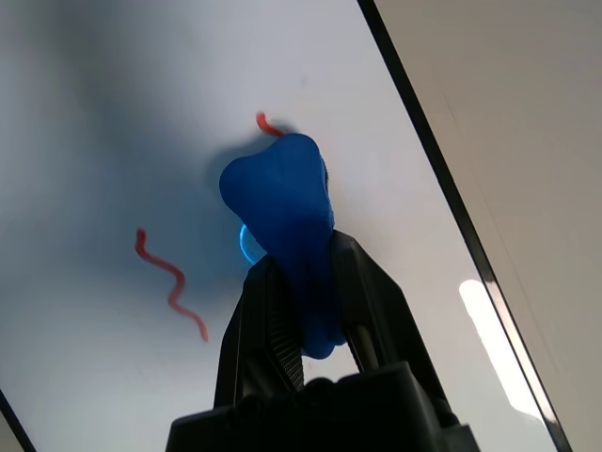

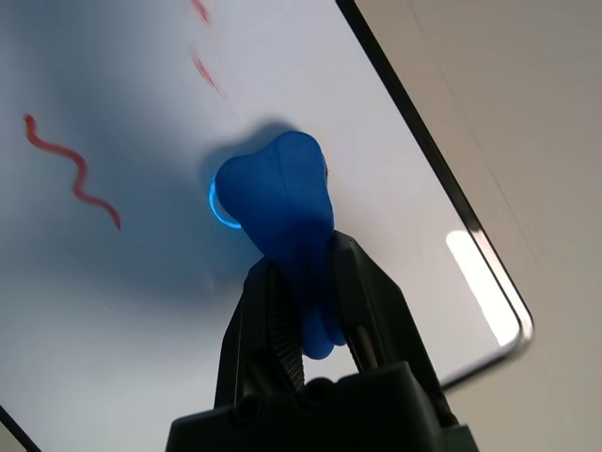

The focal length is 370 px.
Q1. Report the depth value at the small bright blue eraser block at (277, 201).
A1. 12.4 centimeters

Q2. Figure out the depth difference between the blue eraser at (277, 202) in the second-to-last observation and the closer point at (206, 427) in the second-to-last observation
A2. 5.7 centimeters

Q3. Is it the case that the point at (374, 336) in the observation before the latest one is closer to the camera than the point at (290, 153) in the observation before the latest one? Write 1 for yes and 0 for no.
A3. 1

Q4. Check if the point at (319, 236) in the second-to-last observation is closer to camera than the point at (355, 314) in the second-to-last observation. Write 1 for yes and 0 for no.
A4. 0

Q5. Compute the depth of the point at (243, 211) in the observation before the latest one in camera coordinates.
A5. 12.5 centimeters

